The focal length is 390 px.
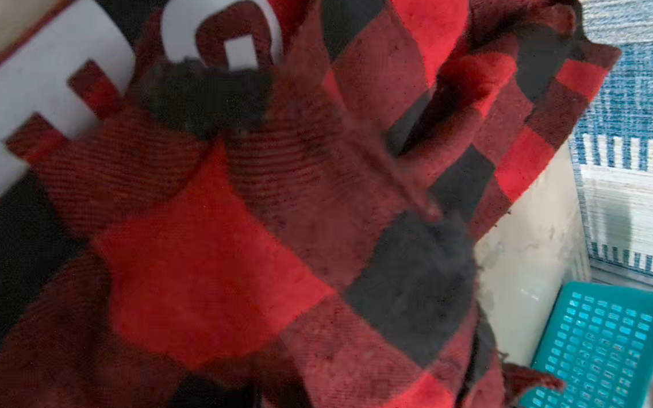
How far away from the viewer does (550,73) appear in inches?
8.66

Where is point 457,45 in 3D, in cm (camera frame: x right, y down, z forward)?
(5.7, -6.7, 17.9)

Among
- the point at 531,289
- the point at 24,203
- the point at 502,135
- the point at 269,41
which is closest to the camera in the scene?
the point at 24,203

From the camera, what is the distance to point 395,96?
0.477ft

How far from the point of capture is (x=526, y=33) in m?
0.20

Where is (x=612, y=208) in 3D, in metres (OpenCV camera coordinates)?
(0.392, 0.004, 0.598)

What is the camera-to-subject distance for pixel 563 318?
0.55 m

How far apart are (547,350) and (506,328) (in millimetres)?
167

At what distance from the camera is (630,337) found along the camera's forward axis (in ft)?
1.65

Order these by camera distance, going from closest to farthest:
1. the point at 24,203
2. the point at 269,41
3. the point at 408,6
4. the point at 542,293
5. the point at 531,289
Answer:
the point at 24,203, the point at 269,41, the point at 408,6, the point at 531,289, the point at 542,293

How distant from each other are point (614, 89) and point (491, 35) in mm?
261

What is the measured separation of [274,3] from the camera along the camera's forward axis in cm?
10.1

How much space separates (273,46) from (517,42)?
5.54 inches

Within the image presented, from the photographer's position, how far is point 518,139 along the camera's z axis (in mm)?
221

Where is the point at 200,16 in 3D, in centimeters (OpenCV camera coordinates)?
(-2.9, -4.0, 8.3)

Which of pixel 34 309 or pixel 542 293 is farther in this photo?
pixel 542 293

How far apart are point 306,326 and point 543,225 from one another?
41.6cm

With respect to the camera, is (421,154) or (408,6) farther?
(421,154)

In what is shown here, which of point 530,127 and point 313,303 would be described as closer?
point 313,303

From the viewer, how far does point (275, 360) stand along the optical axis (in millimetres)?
86

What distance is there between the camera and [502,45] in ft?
0.61

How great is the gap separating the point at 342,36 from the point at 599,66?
0.19 m

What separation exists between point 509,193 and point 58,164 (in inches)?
8.73
